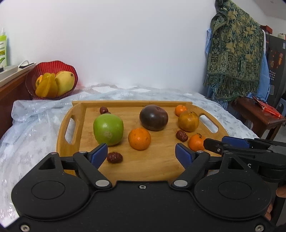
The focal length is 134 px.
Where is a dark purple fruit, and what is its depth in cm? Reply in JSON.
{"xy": [153, 117], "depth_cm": 28.7}
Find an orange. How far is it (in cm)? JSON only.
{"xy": [139, 138], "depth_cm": 23.2}
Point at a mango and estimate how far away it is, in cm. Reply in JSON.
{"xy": [64, 82], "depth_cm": 39.2}
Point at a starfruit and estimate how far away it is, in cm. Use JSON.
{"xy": [46, 87], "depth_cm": 34.1}
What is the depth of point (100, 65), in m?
0.589
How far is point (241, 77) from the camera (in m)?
0.680
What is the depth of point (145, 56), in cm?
62.7
